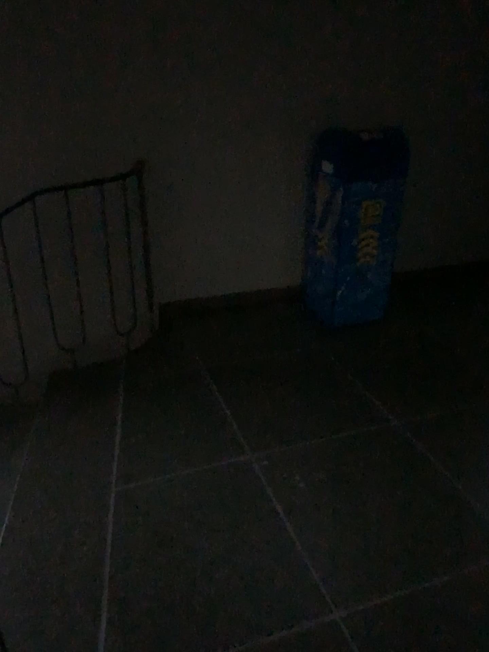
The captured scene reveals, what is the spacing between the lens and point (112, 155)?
2908 mm

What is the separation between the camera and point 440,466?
212 centimetres

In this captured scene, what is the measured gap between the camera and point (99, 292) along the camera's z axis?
3.15 meters

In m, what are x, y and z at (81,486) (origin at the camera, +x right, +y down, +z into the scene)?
(-0.60, 0.62, 2.03)

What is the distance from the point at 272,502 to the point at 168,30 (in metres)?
2.32

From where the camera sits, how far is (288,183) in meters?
3.32

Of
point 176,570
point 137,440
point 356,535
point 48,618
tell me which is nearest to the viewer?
point 48,618

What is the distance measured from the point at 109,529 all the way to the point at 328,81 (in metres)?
2.62

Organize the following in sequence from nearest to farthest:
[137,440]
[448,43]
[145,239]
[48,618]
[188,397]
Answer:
[48,618] < [137,440] < [188,397] < [145,239] < [448,43]

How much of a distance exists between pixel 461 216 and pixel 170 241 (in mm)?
2096

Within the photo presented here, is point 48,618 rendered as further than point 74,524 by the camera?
No

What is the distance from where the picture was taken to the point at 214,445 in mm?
2246

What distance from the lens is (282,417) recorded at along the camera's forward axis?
2416mm

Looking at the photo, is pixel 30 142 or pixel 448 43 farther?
pixel 448 43

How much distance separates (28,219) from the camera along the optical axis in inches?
115

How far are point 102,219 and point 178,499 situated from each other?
1.44 meters

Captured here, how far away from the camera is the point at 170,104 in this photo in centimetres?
291

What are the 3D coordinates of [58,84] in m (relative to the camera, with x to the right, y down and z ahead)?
(-0.91, -1.16, 2.69)

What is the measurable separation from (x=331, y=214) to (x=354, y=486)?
4.80 feet

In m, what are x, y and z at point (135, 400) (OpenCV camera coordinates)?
(-0.51, 0.38, 2.54)

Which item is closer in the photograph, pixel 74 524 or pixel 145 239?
pixel 74 524

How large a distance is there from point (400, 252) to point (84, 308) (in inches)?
84.7

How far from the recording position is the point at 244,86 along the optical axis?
3000mm
